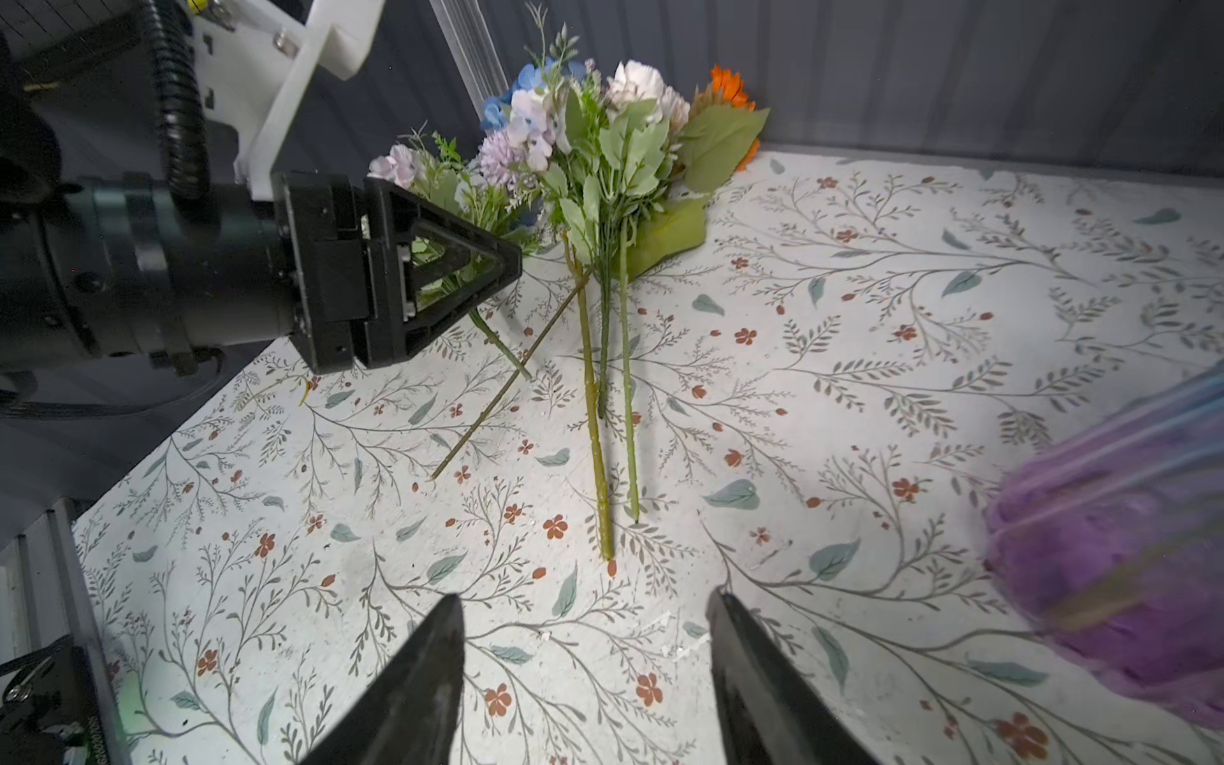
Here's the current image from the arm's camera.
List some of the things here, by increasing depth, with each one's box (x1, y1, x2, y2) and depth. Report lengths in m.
- white artificial flower: [608, 61, 666, 121]; 0.346 m
- white artificial flower: [506, 90, 549, 146]; 0.368 m
- white artificial flower: [526, 136, 552, 172]; 0.371 m
- purple artificial flower: [477, 129, 527, 193]; 0.433 m
- orange artificial flower: [711, 66, 755, 110]; 0.435 m
- white artificial flower: [660, 86, 690, 133]; 0.453 m

